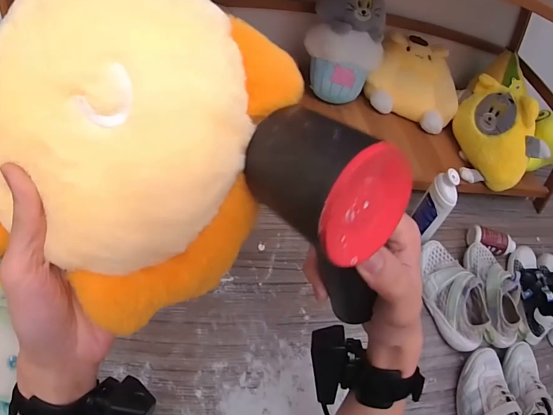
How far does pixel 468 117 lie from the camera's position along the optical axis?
0.651 meters

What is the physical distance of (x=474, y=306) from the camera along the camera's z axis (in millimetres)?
509

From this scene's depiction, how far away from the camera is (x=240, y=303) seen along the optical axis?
0.487 metres

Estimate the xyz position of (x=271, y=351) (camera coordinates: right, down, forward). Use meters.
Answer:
(0.001, 0.180, 0.457)

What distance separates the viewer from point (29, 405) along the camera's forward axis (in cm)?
19.1

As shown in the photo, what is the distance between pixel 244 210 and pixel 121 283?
0.258 ft

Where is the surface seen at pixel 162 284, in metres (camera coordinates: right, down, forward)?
(-0.062, 0.043, 0.198)

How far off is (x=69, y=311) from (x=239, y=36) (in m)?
0.185

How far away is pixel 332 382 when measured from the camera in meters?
0.313

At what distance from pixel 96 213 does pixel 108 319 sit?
0.234 feet

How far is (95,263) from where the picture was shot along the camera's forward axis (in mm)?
180

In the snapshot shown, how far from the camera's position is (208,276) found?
210 mm

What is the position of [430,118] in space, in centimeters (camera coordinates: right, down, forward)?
(31.5, -16.9, 69.5)

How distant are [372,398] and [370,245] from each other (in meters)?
0.169

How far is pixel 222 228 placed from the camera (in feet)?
0.662

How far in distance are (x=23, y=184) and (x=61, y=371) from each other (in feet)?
0.403

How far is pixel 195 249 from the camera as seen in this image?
19.9 centimetres
